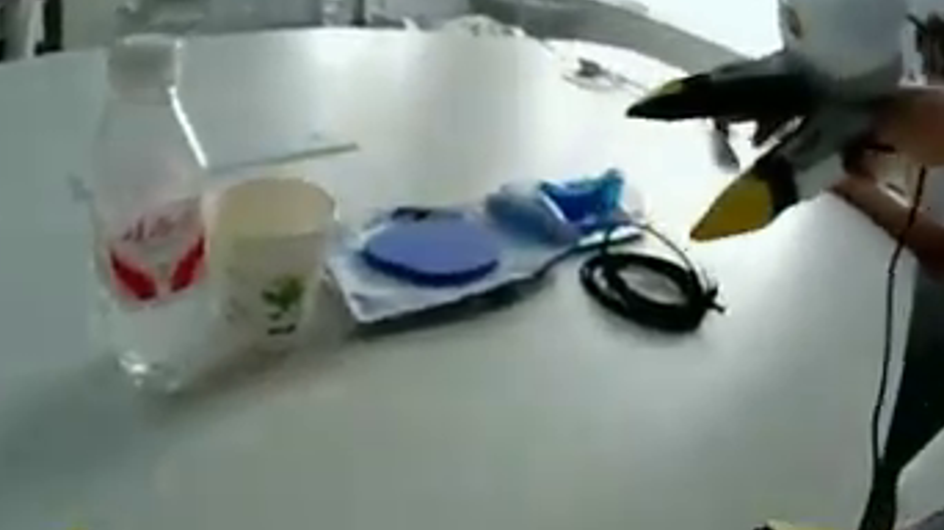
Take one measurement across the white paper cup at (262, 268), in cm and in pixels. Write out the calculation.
True span ~ 9.1 cm
Edge pixels: (249, 335), (282, 178)
Span in the image = sqrt((282 - 249)**2 + (335 - 178)**2) = 160 px
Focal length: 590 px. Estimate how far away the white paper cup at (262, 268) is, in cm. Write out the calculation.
Depth = focal length * true span / span in the image = 590 * 9.1 / 160 = 33.6 cm
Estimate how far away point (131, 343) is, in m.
0.267
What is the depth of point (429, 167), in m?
0.591
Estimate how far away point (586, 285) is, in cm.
44.5
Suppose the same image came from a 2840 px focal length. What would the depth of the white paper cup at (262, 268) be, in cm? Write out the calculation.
Depth = focal length * true span / span in the image = 2840 * 9.1 / 160 = 161.5 cm
